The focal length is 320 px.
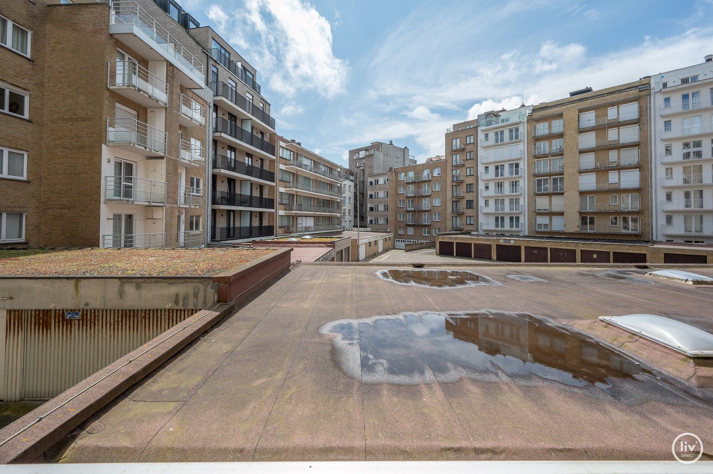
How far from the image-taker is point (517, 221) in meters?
48.8

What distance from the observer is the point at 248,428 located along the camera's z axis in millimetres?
3037

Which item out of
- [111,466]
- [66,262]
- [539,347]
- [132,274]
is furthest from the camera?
[66,262]

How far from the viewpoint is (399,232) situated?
217 ft

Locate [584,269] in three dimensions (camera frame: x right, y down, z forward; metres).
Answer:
(9.18, 1.32, 12.92)

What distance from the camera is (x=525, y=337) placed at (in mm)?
5441

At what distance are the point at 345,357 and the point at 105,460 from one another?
2765 millimetres

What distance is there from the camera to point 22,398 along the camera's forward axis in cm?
807

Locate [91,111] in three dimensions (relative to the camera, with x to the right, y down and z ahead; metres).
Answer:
(-12.95, -6.13, 15.67)

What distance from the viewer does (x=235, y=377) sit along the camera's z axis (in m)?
4.03

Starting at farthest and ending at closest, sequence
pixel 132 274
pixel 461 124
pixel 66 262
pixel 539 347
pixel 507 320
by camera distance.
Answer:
pixel 461 124 > pixel 66 262 > pixel 132 274 > pixel 507 320 > pixel 539 347

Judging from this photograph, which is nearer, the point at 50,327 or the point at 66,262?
the point at 50,327

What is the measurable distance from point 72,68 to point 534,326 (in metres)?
22.0

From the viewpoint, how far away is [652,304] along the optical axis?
24.7 ft

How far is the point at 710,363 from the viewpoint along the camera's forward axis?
4.18m

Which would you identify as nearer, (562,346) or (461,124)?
(562,346)

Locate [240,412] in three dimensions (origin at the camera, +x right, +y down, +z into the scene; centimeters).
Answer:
(-120, 180, 330)

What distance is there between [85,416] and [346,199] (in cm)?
7221

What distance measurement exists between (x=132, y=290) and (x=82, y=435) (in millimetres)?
5023

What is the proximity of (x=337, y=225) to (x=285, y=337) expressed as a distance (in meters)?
52.6

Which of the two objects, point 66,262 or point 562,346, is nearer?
point 562,346

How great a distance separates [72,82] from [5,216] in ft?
23.0

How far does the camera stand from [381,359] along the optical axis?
15.0 ft
